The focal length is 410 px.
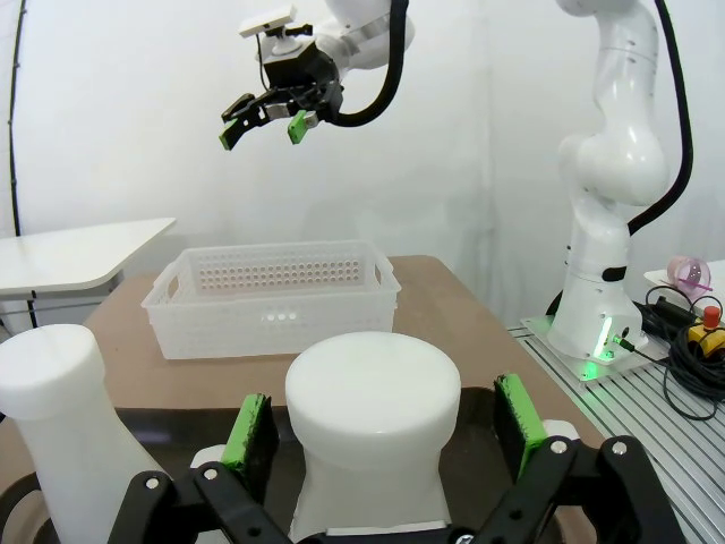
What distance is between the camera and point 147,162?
1200mm

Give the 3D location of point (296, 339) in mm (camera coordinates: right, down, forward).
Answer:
(-74, 68, 451)

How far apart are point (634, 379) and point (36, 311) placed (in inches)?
66.15

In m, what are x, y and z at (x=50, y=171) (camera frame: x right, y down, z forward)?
(-1.118, -0.381, 1.134)

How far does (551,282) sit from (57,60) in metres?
2.075

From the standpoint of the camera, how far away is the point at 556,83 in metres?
1.245

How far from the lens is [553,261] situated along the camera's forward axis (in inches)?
59.53

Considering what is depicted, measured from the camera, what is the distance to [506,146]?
4.378 ft

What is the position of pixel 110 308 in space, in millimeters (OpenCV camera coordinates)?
(-379, 46, 538)

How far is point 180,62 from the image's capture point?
1109mm

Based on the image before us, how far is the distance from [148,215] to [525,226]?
4.421 feet

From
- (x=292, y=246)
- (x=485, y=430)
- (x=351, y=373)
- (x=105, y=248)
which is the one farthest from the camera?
(x=105, y=248)

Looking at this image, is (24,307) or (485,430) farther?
(24,307)

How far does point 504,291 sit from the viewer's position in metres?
1.549

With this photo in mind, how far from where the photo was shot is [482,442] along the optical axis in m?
0.315

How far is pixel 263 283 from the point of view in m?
0.614

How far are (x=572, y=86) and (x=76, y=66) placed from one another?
176.8 centimetres

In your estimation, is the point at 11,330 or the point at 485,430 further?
the point at 11,330

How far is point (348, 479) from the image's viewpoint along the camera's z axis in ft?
0.383

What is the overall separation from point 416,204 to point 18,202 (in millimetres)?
1508

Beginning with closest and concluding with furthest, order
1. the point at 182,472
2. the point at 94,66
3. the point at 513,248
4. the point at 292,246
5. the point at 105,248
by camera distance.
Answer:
1. the point at 182,472
2. the point at 292,246
3. the point at 105,248
4. the point at 94,66
5. the point at 513,248

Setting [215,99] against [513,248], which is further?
[513,248]

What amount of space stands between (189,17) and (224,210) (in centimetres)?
67.3
